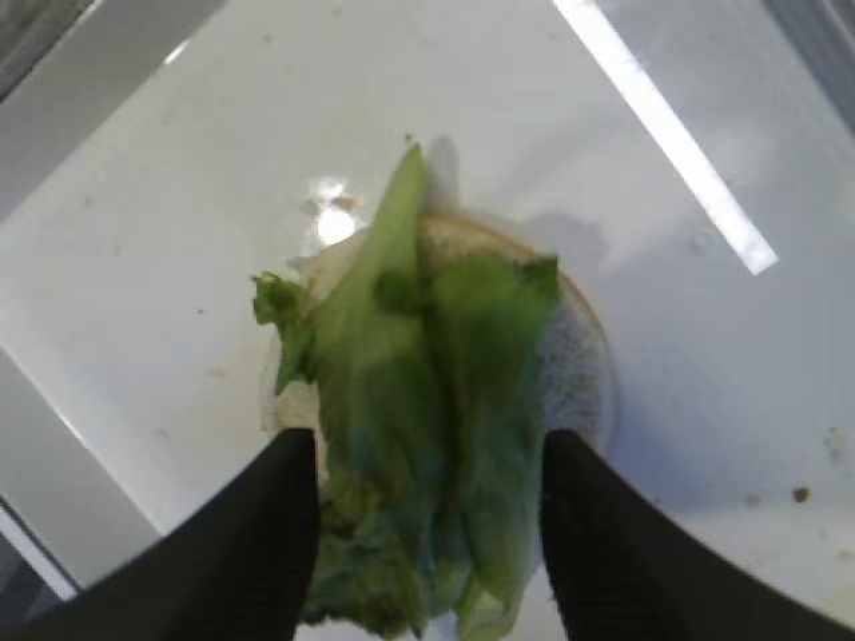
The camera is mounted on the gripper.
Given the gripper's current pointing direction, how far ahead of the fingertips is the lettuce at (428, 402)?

1.5 cm

